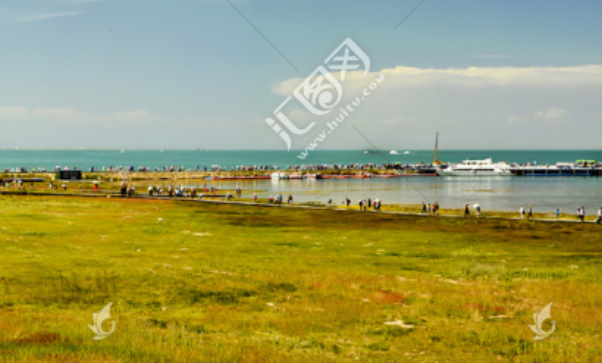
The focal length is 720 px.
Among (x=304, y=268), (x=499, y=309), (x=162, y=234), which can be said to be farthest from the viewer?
(x=162, y=234)

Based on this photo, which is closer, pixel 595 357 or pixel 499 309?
pixel 595 357

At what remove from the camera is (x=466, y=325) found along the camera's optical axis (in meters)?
36.0

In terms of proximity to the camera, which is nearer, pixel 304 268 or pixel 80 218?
pixel 304 268

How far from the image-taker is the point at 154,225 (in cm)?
7704

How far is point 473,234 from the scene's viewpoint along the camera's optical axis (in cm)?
7659

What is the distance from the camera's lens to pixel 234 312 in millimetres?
37008

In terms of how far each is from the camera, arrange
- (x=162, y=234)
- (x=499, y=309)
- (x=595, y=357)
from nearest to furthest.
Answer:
(x=595, y=357)
(x=499, y=309)
(x=162, y=234)

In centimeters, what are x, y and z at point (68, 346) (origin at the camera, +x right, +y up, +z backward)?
(-801, -561, -2584)

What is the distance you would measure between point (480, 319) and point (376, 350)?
9289 millimetres

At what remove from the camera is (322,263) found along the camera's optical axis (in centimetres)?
5477

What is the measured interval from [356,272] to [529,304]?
12700 mm

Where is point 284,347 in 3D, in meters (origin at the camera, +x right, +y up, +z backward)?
(-0.64, -6.59, -29.75)

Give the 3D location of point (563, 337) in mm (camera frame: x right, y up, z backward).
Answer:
(12243, -7189, -33986)

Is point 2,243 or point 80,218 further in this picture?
point 80,218

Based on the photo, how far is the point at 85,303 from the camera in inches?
1467

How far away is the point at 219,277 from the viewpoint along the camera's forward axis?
4690 cm

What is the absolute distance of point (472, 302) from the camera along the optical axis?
41.3 metres

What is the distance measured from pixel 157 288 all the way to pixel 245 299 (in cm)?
526

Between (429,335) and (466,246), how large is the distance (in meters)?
35.0

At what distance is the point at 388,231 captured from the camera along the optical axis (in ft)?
256

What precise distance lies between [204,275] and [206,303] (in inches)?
331

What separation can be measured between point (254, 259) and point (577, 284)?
2358 cm
